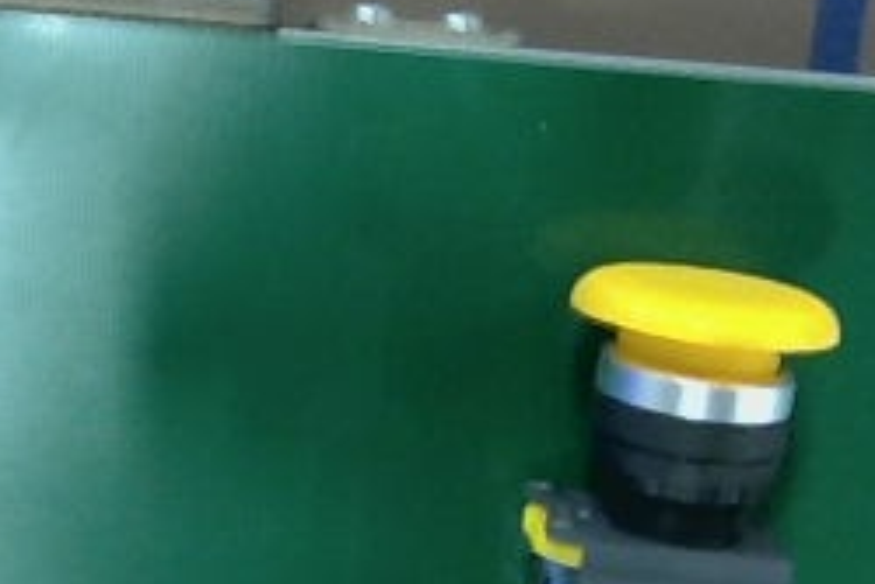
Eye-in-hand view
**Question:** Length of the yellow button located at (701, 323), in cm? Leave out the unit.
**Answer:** 4

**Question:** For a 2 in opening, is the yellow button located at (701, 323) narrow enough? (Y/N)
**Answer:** Y

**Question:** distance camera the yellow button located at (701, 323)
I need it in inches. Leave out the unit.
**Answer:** 10

